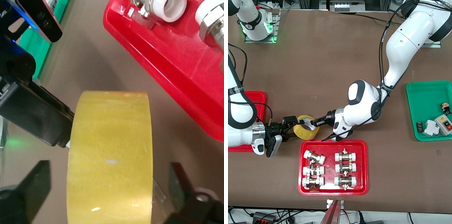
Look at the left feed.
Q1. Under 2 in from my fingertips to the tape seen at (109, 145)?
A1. Yep

